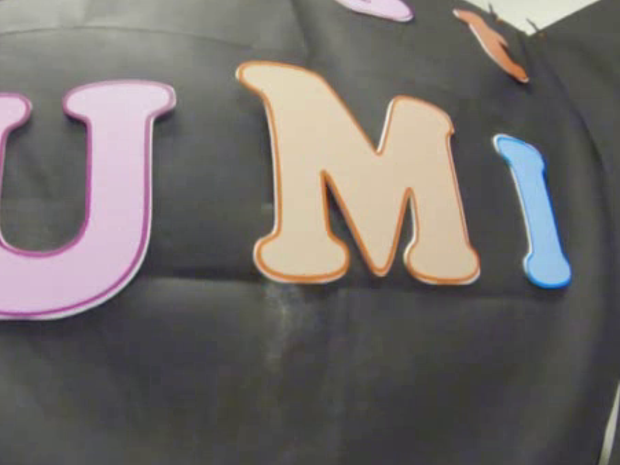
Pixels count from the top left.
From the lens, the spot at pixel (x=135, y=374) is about 37.4 centimetres away.
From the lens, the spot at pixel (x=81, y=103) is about 45.0 centimetres away.
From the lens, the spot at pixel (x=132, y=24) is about 53.0 centimetres away.
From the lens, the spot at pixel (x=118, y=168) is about 43.6 centimetres away.
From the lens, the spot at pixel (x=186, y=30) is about 55.4 centimetres away.
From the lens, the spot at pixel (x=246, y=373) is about 41.6 centimetres away.
